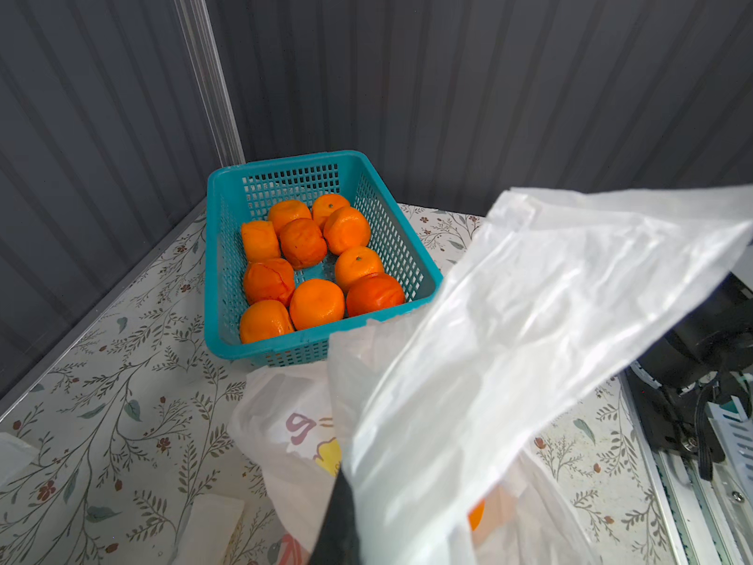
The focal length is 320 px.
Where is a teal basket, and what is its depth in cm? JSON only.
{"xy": [248, 187], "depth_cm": 53.9}
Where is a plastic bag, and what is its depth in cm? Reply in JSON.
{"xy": [578, 275], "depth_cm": 6.4}
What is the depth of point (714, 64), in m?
0.422
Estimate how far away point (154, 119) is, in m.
0.524
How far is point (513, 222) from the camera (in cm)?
7.2
